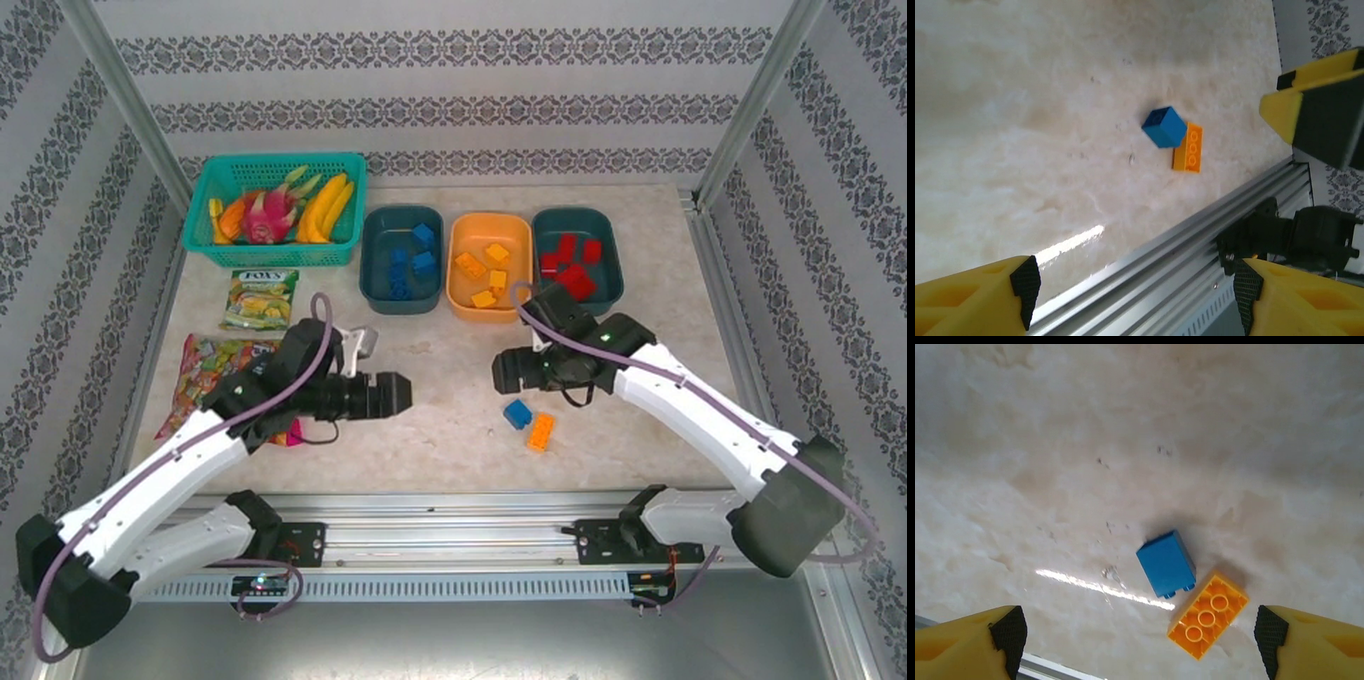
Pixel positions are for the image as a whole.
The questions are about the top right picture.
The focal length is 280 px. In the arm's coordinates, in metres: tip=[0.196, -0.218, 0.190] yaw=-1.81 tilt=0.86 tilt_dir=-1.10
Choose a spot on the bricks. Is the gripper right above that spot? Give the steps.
Bricks: at (1164, 126)
Spot straight below the gripper: (995, 221)
Offset right in the image ≈ 0.163 m
Offset up in the image ≈ 0.098 m
Image right, in the arm's axes = (cos(yaw), sin(yaw)) = (cos(-1.81), sin(-1.81)) = (-0.237, -0.972)
Image up, in the arm's axes = (-sin(yaw), cos(yaw)) = (0.972, -0.237)
Move = offset right · image right + offset up · image up = 0.163 · (-0.237, -0.972) + 0.098 · (0.972, -0.237) = (0.057, -0.182) m
Goal = tip + move = (0.196, -0.218) + (0.057, -0.182) = (0.253, -0.400) m
Distance to move = √(0.057² + (-0.182)²) = 0.191 m
Lined up (within 0.02 m)? 0.191 ≥ 0.02, so no
